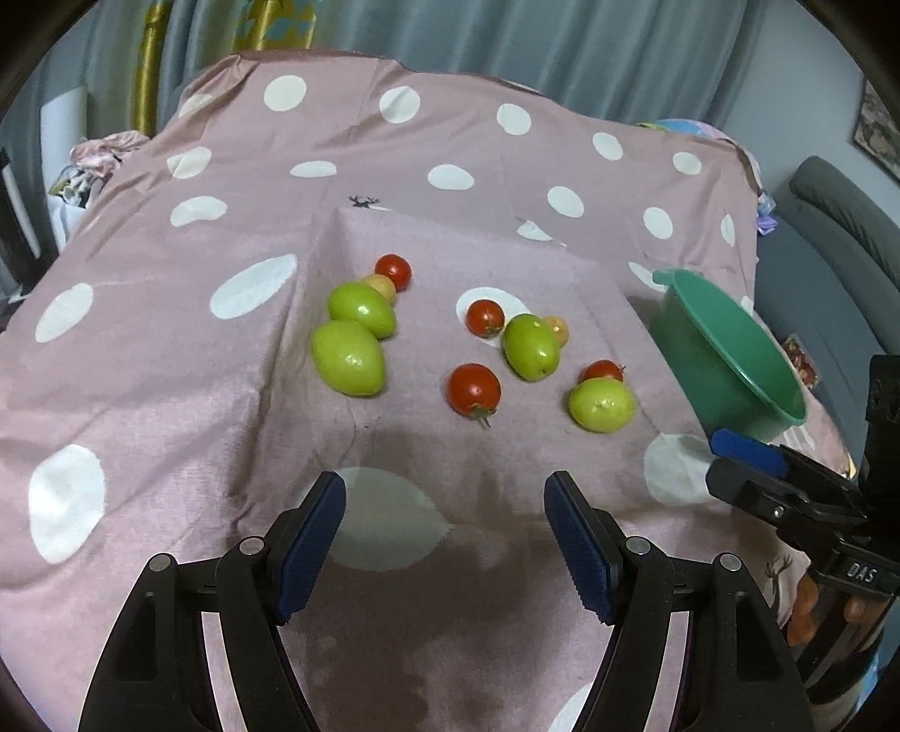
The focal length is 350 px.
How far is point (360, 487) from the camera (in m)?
0.154
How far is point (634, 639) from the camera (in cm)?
4.3
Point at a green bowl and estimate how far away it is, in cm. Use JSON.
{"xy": [738, 382], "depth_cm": 19.1}
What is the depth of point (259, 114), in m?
0.356
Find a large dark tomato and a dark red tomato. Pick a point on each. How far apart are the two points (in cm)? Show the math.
Large dark tomato: at (485, 318), depth ~ 23.9 cm
Dark red tomato: at (395, 268), depth ~ 24.6 cm
Gap across the image ~ 7.7 cm
Depth gap = 24.6 - 23.9 = 0.7 cm
Straight-line distance = sqrt(gap across the image**2 + depth gap**2) = sqrt(7.7**2 + 0.7**2) = 7.7 cm
